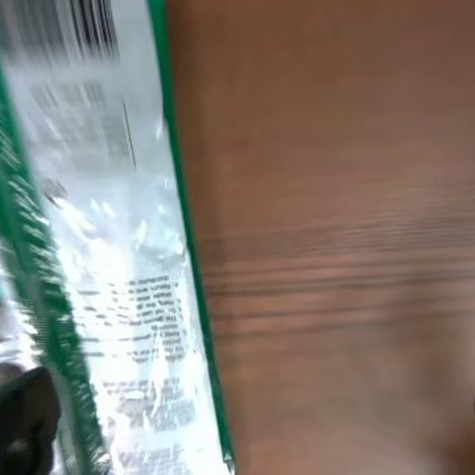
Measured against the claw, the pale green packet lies left.
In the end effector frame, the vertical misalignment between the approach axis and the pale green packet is 2.4 in up.
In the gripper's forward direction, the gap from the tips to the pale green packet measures 3.2 in.
